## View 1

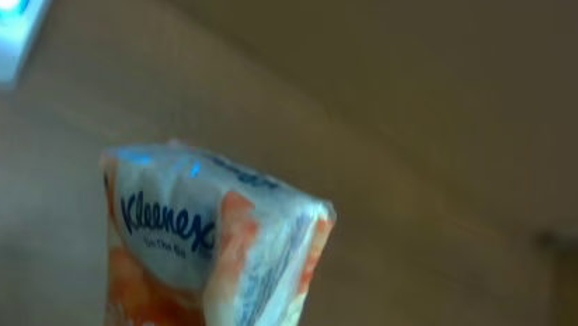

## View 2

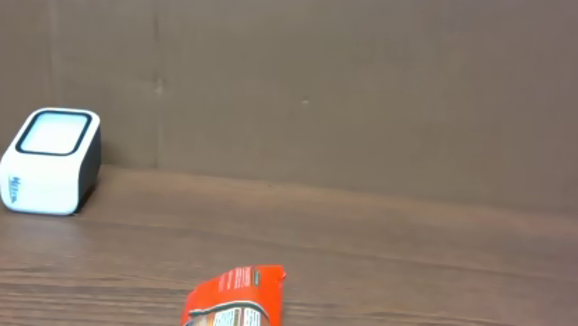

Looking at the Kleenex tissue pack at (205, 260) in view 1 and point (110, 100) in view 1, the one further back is point (110, 100) in view 1.
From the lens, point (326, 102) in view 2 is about 594 mm away.
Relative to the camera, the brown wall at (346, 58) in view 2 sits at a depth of 575 mm.
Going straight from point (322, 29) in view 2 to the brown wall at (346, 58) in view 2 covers 47 mm.
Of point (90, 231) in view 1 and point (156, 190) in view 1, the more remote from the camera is point (90, 231) in view 1.
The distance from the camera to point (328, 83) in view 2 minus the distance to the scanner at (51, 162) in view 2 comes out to 123 mm.
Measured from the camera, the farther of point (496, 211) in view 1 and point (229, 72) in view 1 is point (496, 211) in view 1.
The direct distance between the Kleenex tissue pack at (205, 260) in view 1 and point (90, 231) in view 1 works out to 302 mm.
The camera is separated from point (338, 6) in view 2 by 553 mm.
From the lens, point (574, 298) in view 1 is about 692 mm away.
